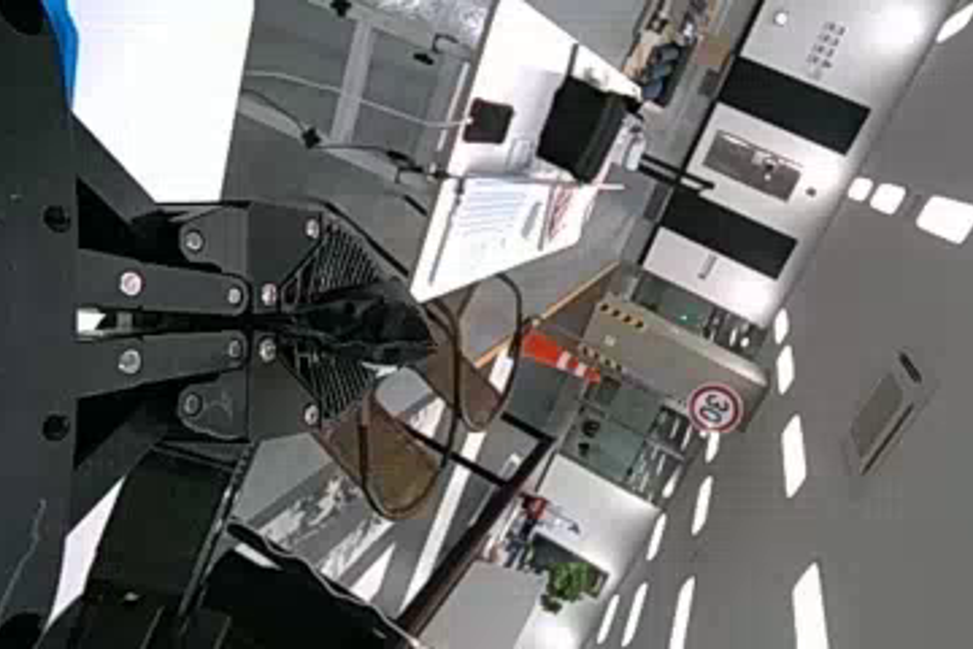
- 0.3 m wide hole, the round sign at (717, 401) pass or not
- Nope.
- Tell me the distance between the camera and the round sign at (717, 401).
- Roughly 5.26 m.
